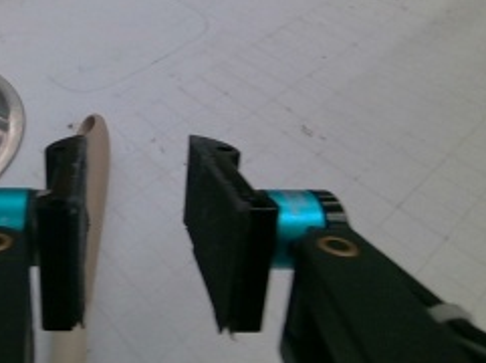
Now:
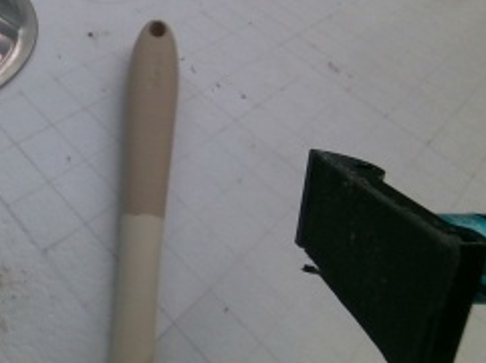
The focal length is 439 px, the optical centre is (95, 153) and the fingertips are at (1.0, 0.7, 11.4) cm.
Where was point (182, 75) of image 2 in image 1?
[148, 158]
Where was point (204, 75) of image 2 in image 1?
[172, 155]
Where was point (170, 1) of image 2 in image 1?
[149, 80]
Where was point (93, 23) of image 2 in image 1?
[75, 113]
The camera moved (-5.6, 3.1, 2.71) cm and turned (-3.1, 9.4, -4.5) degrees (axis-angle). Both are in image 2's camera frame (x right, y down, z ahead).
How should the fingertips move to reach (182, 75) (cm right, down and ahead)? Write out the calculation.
Match in image 1: (148, 158)
Lens distortion: small
Without the rotation = (148, 158) rotated by (3.1, -9.4, 4.5) degrees = (76, 136)
Disparity in x = 76 - 182 = -106 px
Pixels from centre = 76 - 95 = -19 px
Depth = (focal length · move right - pixels from centre · move ahead) / disparity = (439 · (-5.6) - (-19) · 2.71) / (-106) = (-2458.4 - (-51.49)) / (-106) = -2406.91 / (-106) = 22.7 cm
Right of the camera = (x - centre x) · depth / focal length = (182 - 95) · 22.7 / 439 = 4.5 cm
Down from the camera = (y - centre y) · depth / focal length = (75 - 153) · 22.7 / 439 = -4.0 cm
From the fingertips = (right, down, depth) - fingertips = (4.5, -4.0, 22.7) - (1.0, 0.7, 11.4) = (3.5, -4.7, 11.3) cm
Is that point where the fingertips would close? no
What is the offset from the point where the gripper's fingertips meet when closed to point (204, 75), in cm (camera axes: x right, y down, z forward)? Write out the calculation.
Match in image 1: (172, 155)
Lens distortion: small
Without the rotation = (172, 155) rotated by (3.1, -9.4, 4.5) degrees = (100, 134)
Disparity in x = 100 - 204 = -104 px
Pixels from centre = 100 - 95 = 5 px
Depth = (focal length · move right - pixels from centre · move ahead) / disparity = (439 · (-5.6) - 5 · 2.71) / (-104) = (-2458.4 - 13.55) / (-104) = -2471.95 / (-104) = 23.8 cm
Right of the camera = (x - centre x) · depth / focal length = (204 - 95) · 23.8 / 439 = 5.9 cm
Down from the camera = (y - centre y) · depth / focal length = (75 - 153) · 23.8 / 439 = -4.2 cm
From the fingertips = (right, down, depth) - fingertips = (5.9, -4.2, 23.8) - (1.0, 0.7, 11.4) = (4.9, -4.9, 12.4) cm
Is that point where the fingertips would close? no
